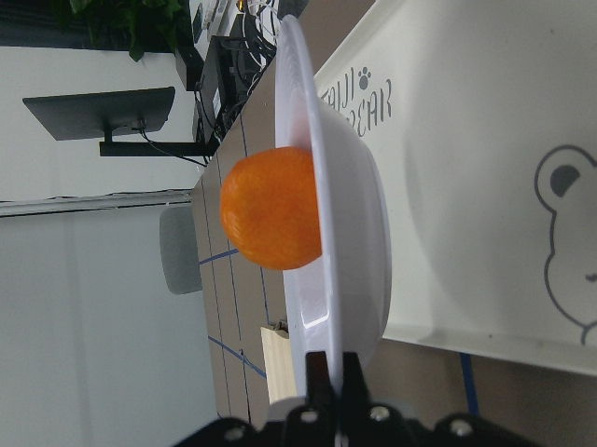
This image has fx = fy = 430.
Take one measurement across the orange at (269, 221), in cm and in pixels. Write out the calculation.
Real size ≈ 5.2 cm
Edge pixels: (263, 152), (274, 268)
Size in pixels = √((274 - 263)² + (268 - 152)²) = 117 px
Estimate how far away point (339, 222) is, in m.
0.139
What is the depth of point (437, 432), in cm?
10.8
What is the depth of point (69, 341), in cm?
215.4
